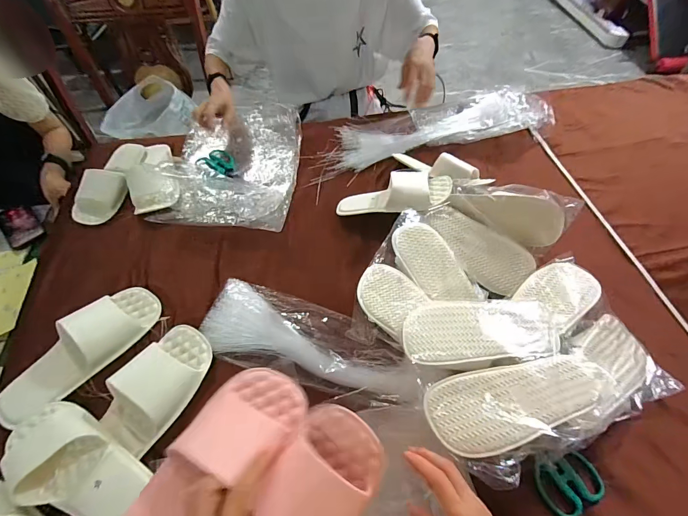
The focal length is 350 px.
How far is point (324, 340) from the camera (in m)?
0.565
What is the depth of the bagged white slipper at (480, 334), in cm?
53.1
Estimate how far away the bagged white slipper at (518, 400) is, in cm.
47.1
